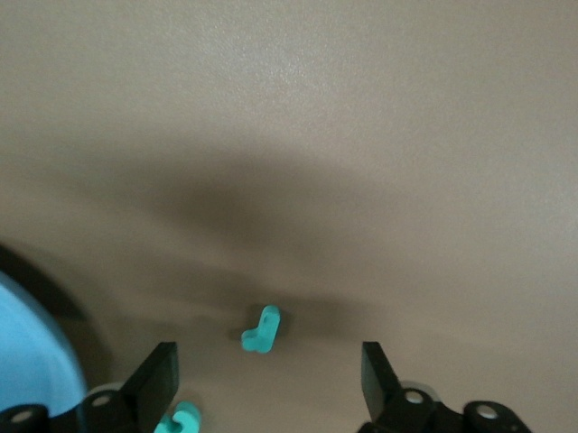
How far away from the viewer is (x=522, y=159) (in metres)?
0.18

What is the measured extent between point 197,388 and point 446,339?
14.9cm

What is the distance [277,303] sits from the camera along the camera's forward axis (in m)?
0.19

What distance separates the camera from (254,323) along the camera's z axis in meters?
0.19

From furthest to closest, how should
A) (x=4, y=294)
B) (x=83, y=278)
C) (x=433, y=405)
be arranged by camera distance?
(x=83, y=278)
(x=4, y=294)
(x=433, y=405)

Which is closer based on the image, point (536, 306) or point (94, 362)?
point (94, 362)

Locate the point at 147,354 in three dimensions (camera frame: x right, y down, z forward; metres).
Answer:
(-0.079, 0.073, 0.190)

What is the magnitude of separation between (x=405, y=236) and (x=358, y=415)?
11.8 cm

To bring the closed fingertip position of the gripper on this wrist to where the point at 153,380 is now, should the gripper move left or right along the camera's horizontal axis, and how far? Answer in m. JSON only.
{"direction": "left", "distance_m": 0.040}

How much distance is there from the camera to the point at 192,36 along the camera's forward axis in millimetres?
152

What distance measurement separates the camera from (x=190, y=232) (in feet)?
0.57

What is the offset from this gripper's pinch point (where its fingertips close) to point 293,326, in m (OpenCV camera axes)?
(0.011, -0.003, 0.030)

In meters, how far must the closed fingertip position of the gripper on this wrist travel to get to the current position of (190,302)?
0.05

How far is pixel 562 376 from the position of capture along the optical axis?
0.741ft

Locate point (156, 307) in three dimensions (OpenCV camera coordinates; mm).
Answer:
(-71, 46, 183)

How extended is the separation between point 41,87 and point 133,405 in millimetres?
137

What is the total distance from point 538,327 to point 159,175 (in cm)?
23.6

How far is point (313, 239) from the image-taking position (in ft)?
0.60

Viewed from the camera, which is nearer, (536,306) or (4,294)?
(4,294)

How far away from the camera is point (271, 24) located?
0.15 metres

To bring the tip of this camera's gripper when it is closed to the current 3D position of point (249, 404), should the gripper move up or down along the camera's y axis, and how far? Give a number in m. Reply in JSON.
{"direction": "down", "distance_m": 0.047}

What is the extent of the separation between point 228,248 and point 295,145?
0.203 feet

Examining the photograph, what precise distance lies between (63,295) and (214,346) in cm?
8.2

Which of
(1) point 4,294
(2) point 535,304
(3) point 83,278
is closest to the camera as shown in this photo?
(1) point 4,294

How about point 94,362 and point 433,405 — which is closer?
point 433,405

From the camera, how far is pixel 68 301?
0.582 ft

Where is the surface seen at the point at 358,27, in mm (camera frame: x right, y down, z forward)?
(31, -88, 158)
